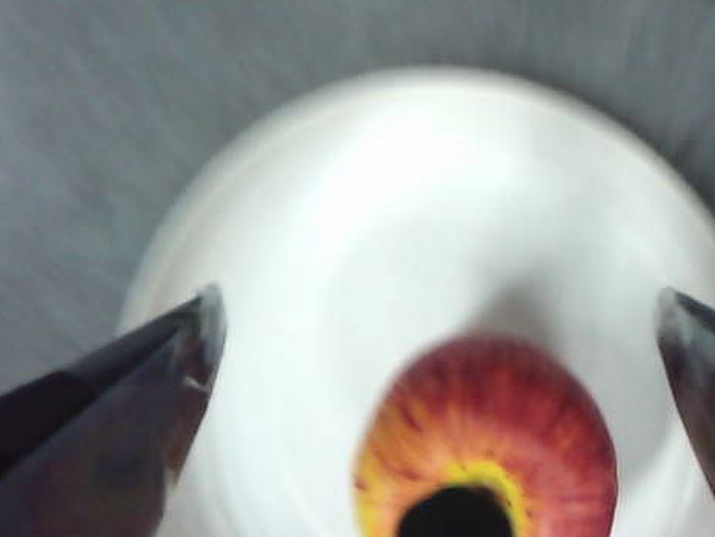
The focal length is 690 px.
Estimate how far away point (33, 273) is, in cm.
25.7
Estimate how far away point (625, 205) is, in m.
0.223
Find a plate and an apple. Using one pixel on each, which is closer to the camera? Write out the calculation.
Plate: pixel (409, 208), depth ≈ 24.1 cm
Apple: pixel (488, 423), depth ≈ 16.2 cm
Comparison: 16.2 < 24.1
Closer: apple
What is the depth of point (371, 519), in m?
0.165
